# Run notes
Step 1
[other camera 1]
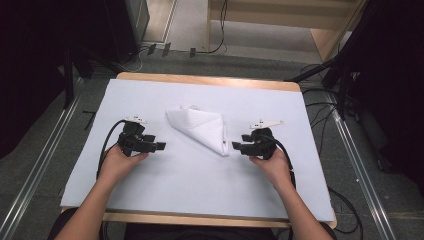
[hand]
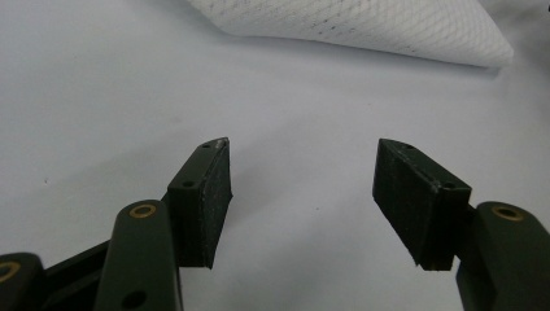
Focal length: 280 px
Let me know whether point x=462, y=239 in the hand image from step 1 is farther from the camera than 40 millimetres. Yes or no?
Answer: yes
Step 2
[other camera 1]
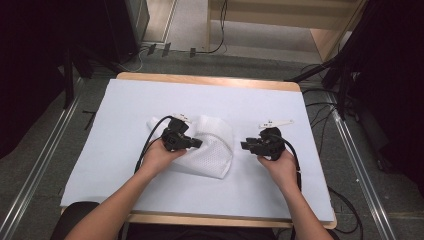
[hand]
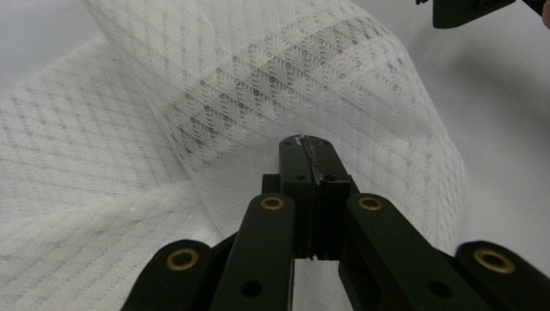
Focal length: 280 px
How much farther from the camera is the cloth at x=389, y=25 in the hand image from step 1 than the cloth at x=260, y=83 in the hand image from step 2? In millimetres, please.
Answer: 40
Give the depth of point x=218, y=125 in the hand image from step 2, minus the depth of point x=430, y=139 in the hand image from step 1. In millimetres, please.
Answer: -63
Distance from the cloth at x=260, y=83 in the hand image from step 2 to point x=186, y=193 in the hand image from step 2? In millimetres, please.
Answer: 60
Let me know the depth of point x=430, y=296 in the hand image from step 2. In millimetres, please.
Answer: 48
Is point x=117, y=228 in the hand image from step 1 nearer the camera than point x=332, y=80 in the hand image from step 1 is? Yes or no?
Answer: yes
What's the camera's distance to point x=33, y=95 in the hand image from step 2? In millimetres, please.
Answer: 120
